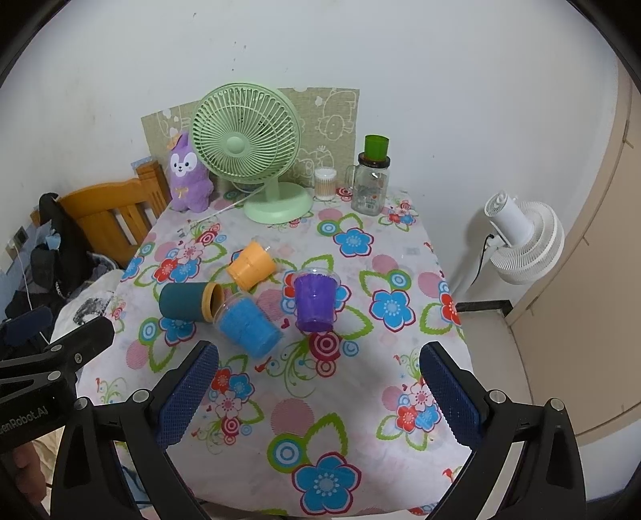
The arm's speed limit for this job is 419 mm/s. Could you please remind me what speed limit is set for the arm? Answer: 419 mm/s
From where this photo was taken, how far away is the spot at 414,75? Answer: About 0.421 metres.
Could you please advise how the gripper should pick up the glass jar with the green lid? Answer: Grip it gently but securely around the body and keep it upright.
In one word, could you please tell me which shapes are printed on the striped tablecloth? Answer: Flowers
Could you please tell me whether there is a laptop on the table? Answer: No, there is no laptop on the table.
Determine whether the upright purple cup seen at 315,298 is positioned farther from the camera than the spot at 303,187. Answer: No.
